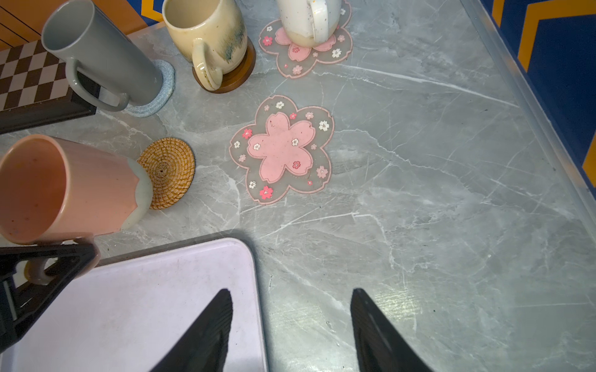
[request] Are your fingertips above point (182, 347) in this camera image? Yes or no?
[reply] Yes.
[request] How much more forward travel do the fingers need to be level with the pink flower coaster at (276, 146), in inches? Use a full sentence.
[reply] The along-axis distance from the fingertips to the pink flower coaster at (276, 146) works out to 8.9in.
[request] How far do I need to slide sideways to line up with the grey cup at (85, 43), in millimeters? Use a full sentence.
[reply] With respect to the gripper tips, the lateral displacement of the grey cup at (85, 43) is 256mm to the left.
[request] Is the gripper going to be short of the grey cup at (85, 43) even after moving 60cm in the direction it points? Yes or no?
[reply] No
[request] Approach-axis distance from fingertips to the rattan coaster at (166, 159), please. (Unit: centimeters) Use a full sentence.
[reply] Measured along the approach axis, the fingertips are short of the rattan coaster at (166, 159) by 24.2cm.
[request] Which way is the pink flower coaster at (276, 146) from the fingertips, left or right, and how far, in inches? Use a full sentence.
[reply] In the left-right direction, the pink flower coaster at (276, 146) is displaced from the claw by 1.0in to the left.
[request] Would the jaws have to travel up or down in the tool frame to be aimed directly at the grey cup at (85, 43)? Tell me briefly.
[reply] Move up.
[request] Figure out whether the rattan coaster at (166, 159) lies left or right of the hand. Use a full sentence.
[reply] Measured against the claw, the rattan coaster at (166, 159) lies left.
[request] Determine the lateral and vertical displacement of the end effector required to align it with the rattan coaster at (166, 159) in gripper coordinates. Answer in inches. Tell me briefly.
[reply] The gripper should go 7.8in to the left and 1.1in down.
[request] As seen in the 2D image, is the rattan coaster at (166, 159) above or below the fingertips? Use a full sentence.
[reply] In the 2D image, the rattan coaster at (166, 159) is above the fingertips.
